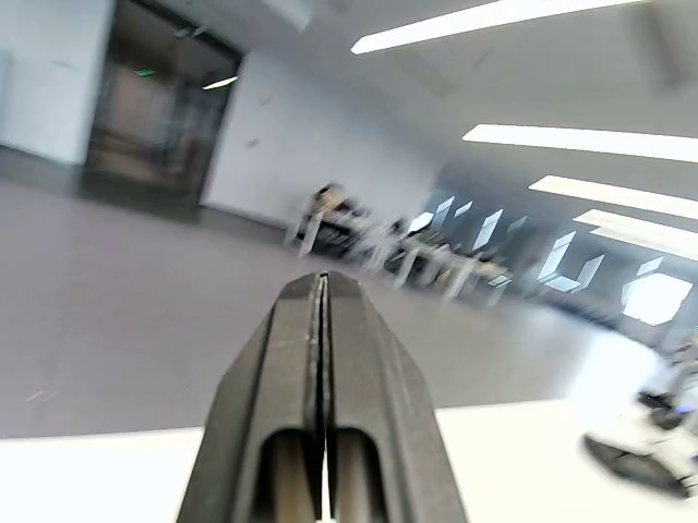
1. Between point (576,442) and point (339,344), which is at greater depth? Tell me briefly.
point (576,442)
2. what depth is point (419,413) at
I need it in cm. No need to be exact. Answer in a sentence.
I'd estimate 6 centimeters.
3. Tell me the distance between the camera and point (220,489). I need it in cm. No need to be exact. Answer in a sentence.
I'd say 5 centimeters.
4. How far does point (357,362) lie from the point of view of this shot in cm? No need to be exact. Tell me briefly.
Roughly 6 centimeters from the viewpoint.
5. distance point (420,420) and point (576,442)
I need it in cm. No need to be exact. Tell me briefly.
About 84 centimeters apart.
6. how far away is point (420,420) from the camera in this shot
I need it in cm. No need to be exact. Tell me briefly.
6 centimeters or so.
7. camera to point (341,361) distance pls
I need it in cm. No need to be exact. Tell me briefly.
Looks like 6 centimeters.
